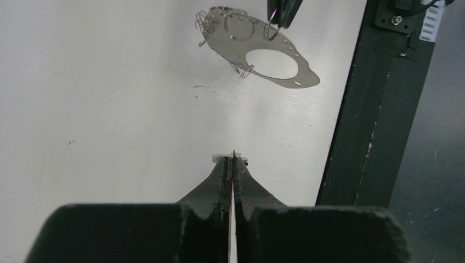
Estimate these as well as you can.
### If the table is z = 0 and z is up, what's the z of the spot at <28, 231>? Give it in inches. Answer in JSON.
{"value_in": 0.0}

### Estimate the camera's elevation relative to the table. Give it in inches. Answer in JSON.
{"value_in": 15.0}

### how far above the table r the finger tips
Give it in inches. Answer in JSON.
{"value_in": 9.3}

